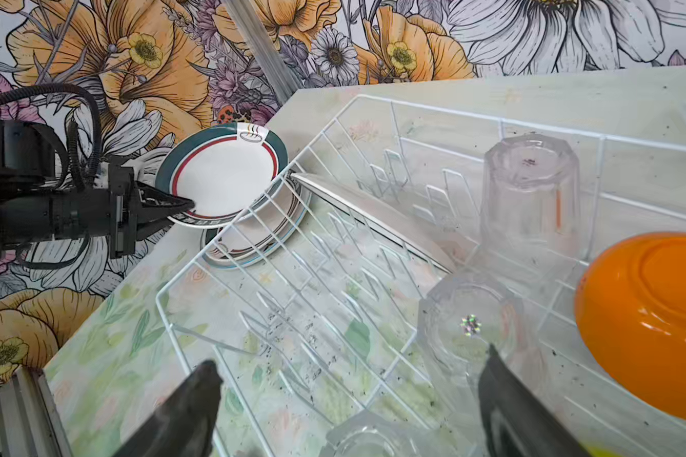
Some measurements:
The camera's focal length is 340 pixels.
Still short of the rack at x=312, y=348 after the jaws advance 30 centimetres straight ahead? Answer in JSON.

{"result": false}

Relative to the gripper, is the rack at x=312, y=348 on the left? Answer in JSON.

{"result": true}

